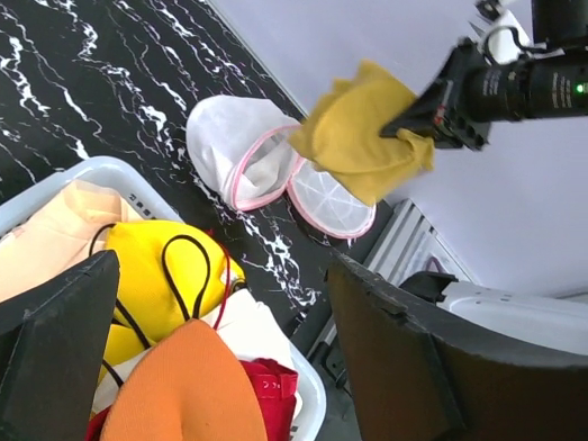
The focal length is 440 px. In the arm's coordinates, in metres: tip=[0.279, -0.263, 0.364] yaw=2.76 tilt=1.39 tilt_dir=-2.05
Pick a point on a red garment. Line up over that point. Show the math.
Red garment: pixel (274, 383)
Going straight down, the gripper lands at: (43, 378)
Offset right in the image ≈ 0.160 m
Offset up in the image ≈ -0.008 m
Image right, in the arm's axes = (cos(yaw), sin(yaw)) = (cos(2.76), sin(2.76)) = (-0.928, 0.372)
Image up, in the arm's axes = (-sin(yaw), cos(yaw)) = (-0.372, -0.928)
Move = offset right * image right + offset up * image up = 0.160 * (-0.928, 0.372) + (-0.008) * (-0.372, -0.928) = (-0.146, 0.067) m
Target = tip + move = (0.279, -0.263) + (-0.146, 0.067) = (0.133, -0.196) m
Distance to move = sqrt((-0.146)^2 + 0.067^2) = 0.161 m
Already lined up (within 0.02 m)? 0.161 >= 0.02, so no
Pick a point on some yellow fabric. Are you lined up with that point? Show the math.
Yellow fabric: pixel (338, 137)
Going straight down, the gripper lands at: (43, 378)
Offset right in the image ≈ 0.253 m
Offset up in the image ≈ 0.273 m
Image right, in the arm's axes = (cos(yaw), sin(yaw)) = (cos(2.76), sin(2.76)) = (-0.928, 0.372)
Image up, in the arm's axes = (-sin(yaw), cos(yaw)) = (-0.372, -0.928)
Move = offset right * image right + offset up * image up = 0.253 * (-0.928, 0.372) + 0.273 * (-0.372, -0.928) = (-0.336, -0.159) m
Target = tip + move = (0.279, -0.263) + (-0.336, -0.159) = (-0.057, -0.422) m
Distance to move = sqrt((-0.336)^2 + (-0.159)^2) = 0.372 m
Lined up (within 0.02 m)? 0.372 >= 0.02, so no
